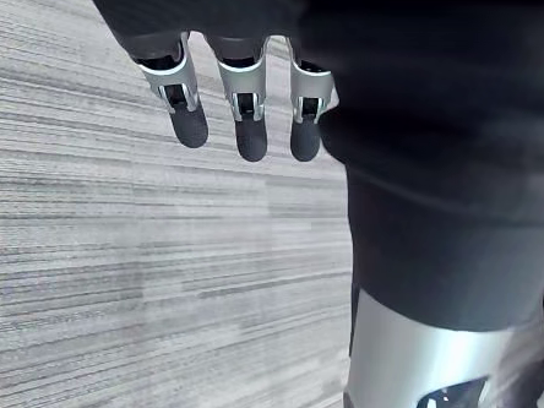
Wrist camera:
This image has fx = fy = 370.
Give an estimate of the distance between the surface at <221, 44> and the surface at <400, 88>.
1. 190 millimeters
2. 41 millimeters
3. 114 millimeters
4. 69 millimeters

4

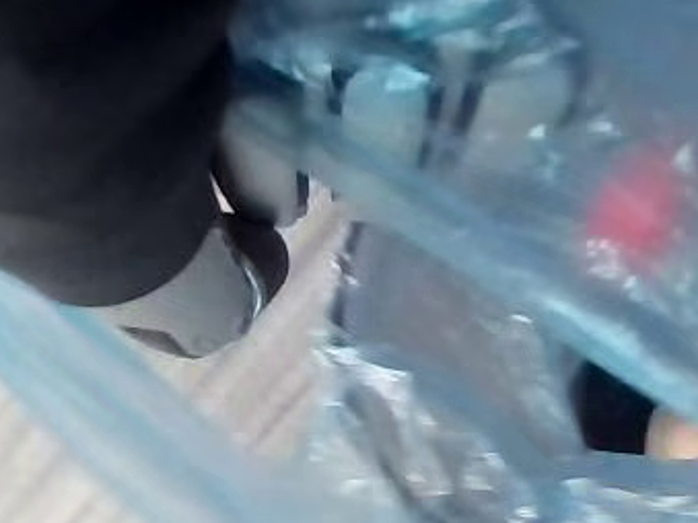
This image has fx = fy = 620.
Give an estimate of the distance between the surface at <7, 501> and the surface at <198, 285>.
1. 611 millimeters
2. 1655 millimeters
3. 1005 millimeters

3

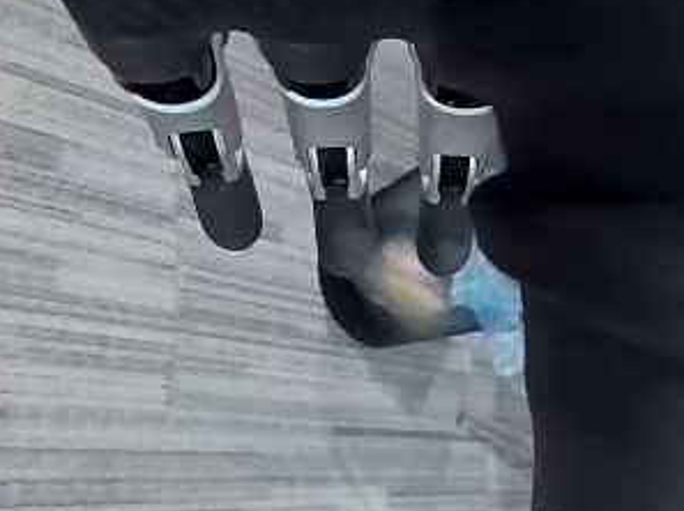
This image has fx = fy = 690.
Give an estimate of the distance between the surface at <261, 369> and the surface at <369, 293>.
1. 82 millimeters
2. 25 millimeters
3. 45 millimeters
4. 150 millimeters

4

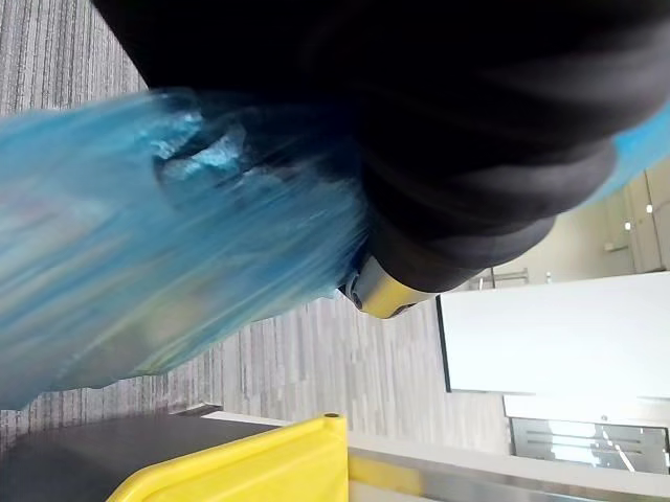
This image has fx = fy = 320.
Give an estimate of the distance between the surface at <494, 366> and the surface at <88, 379>.
1. 2736 millimeters
2. 1422 millimeters
3. 5266 millimeters

1

